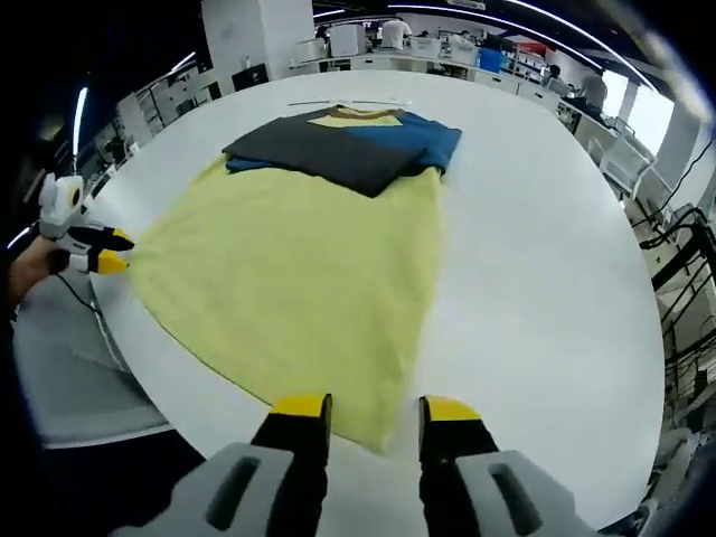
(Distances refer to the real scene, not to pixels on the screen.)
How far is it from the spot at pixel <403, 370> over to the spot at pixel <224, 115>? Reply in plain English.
It's about 860 millimetres.
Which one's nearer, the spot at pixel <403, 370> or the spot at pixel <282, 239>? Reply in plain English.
The spot at pixel <403, 370> is closer.
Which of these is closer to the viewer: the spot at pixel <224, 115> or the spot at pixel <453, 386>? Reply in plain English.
The spot at pixel <453, 386> is closer to the camera.
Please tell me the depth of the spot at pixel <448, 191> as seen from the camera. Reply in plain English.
Somewhere near 203 millimetres.
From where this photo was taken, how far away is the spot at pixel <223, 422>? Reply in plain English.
The depth is 109 millimetres.
